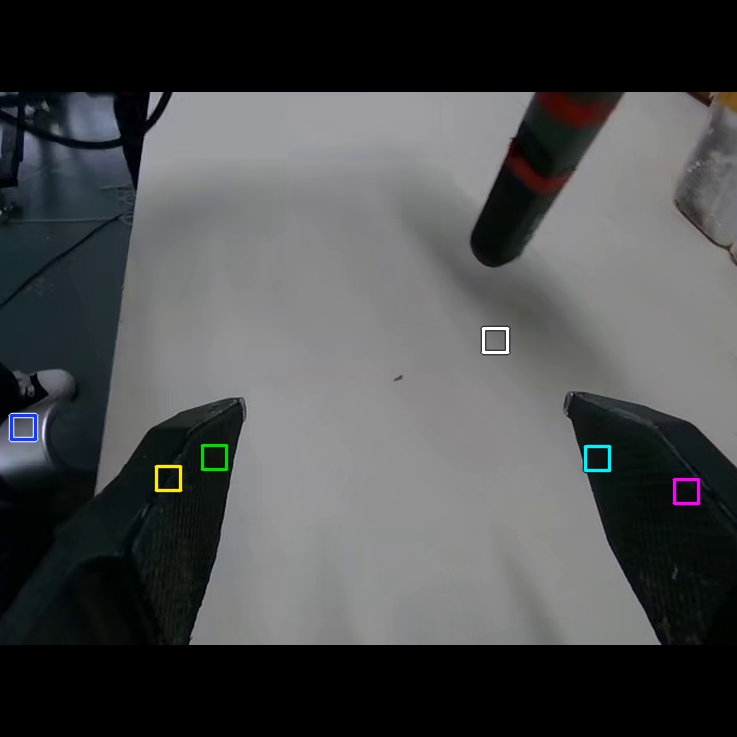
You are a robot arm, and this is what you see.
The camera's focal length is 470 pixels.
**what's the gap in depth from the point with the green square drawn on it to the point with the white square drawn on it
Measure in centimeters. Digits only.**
21.5

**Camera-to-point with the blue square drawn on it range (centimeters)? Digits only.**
36.7

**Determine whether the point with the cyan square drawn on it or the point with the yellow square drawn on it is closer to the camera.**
point with the yellow square drawn on it

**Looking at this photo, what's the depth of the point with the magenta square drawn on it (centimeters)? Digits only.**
6.6

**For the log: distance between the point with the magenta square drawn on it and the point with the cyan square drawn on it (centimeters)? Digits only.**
2.4

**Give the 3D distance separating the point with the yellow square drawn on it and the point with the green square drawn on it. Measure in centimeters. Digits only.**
1.8

